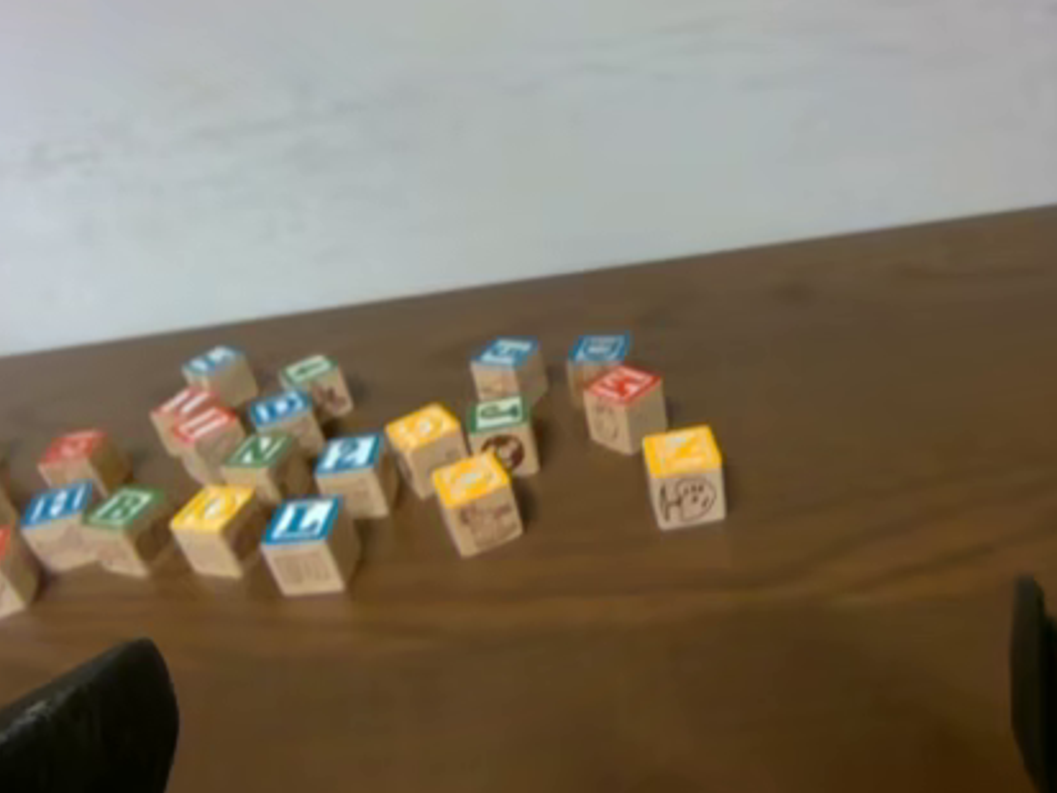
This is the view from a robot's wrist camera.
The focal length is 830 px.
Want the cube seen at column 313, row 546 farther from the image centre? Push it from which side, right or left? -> right
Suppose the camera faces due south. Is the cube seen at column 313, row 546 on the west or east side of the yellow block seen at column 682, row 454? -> east
